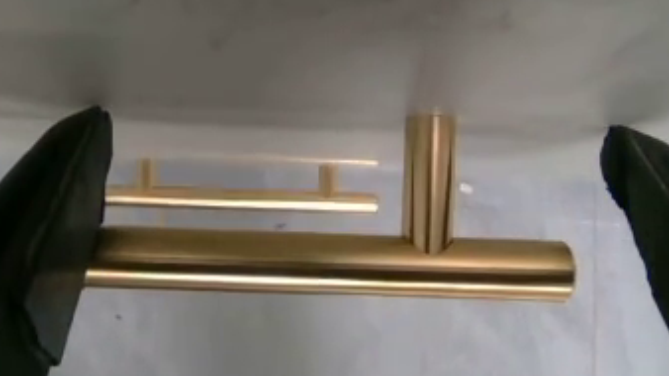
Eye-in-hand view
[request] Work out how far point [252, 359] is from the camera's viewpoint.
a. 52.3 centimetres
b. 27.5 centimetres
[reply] a. 52.3 centimetres
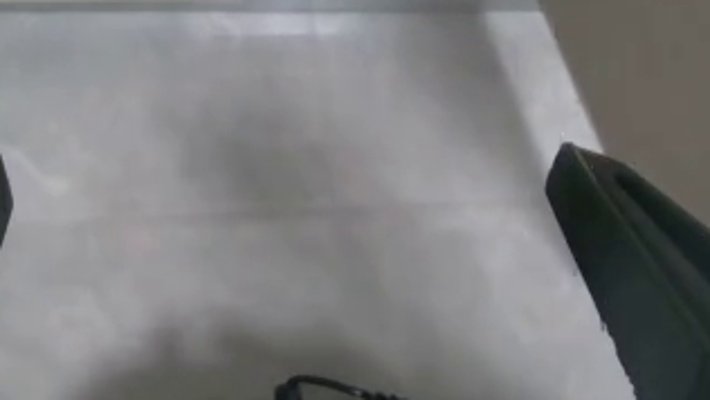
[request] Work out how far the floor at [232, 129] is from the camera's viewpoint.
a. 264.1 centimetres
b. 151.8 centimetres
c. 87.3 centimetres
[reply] c. 87.3 centimetres
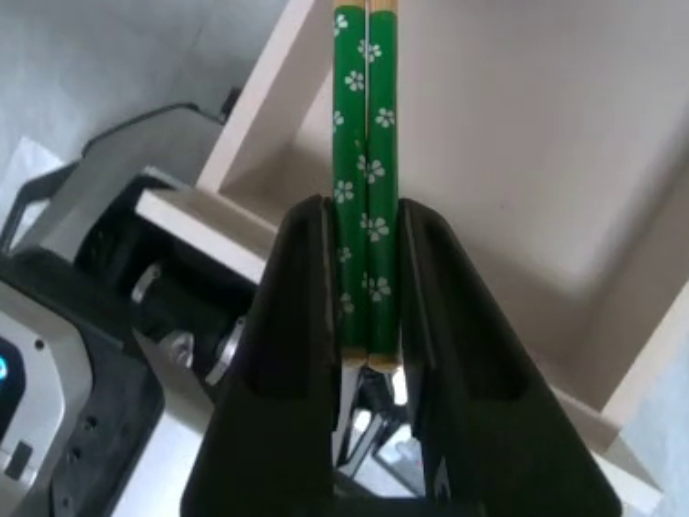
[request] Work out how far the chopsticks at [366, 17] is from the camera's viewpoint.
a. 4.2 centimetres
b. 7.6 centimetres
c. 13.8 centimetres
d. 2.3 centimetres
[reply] c. 13.8 centimetres
